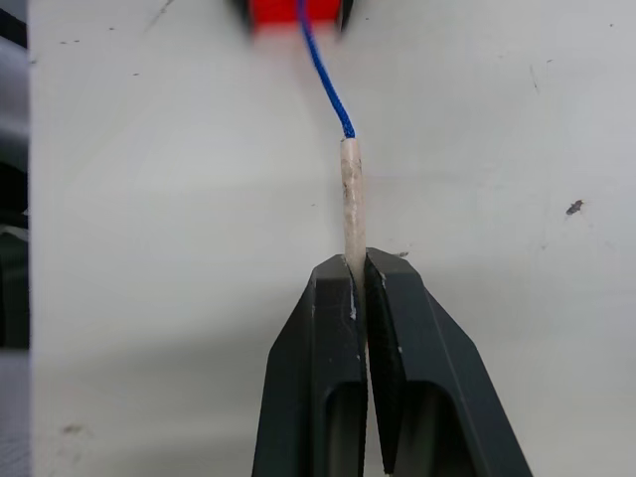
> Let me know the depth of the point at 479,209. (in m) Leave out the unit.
0.120
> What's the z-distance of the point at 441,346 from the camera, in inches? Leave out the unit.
2.5
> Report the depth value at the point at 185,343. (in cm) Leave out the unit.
10.2
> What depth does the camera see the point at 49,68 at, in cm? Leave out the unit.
12.3
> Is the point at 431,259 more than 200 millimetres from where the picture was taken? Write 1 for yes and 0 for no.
0
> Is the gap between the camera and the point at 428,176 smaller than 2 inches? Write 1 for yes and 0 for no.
0
